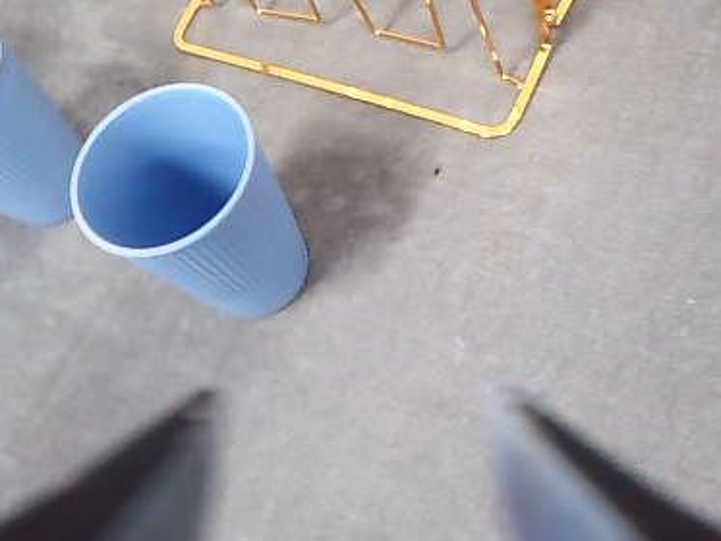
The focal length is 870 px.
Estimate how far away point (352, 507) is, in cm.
38.9
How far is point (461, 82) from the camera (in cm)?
46.9
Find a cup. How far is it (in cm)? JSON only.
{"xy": [176, 194], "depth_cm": 41.9}
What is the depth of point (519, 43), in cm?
47.0
